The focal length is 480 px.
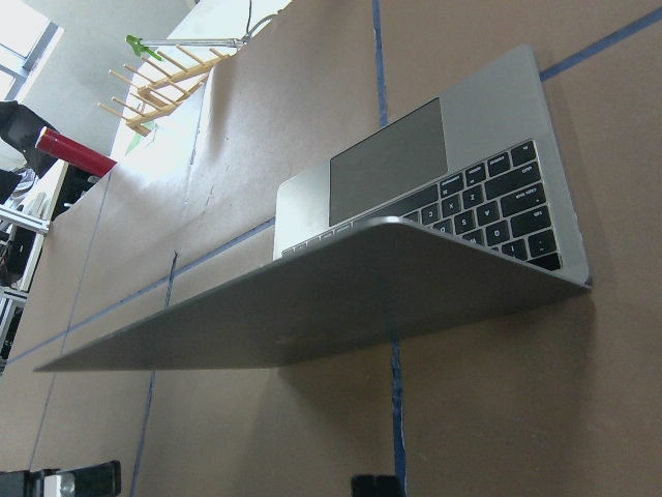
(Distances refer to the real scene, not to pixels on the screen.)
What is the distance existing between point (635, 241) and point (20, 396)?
3.860ft

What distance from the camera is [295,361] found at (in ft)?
1.44

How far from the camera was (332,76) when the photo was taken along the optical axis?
59.3 centimetres

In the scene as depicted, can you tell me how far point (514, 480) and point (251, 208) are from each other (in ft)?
1.44

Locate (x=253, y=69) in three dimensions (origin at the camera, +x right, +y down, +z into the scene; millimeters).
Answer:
(-126, -284, 767)

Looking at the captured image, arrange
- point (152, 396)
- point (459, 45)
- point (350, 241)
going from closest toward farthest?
point (350, 241), point (459, 45), point (152, 396)

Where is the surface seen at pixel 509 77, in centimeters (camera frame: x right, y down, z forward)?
(14.3, -13.7, 38.7)

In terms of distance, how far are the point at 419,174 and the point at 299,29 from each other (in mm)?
404

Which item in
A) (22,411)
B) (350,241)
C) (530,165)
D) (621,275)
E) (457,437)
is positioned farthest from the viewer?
(22,411)

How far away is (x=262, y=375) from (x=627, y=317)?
1.087ft

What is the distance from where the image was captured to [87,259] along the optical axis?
1.04 metres

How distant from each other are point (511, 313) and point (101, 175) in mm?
1375

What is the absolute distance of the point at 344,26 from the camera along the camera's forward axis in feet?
2.02

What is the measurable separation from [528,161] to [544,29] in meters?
0.13

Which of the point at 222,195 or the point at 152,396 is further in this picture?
the point at 222,195

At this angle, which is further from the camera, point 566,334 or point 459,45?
point 459,45

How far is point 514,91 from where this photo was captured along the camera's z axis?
1.241 ft

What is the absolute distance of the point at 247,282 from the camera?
0.18 metres

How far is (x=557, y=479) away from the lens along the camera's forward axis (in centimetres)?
27.0

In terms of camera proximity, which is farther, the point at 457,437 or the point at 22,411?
the point at 22,411

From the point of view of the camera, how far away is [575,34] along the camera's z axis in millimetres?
366

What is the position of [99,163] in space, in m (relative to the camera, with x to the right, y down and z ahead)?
(-0.673, -0.243, 1.384)

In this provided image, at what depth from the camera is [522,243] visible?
0.33 metres
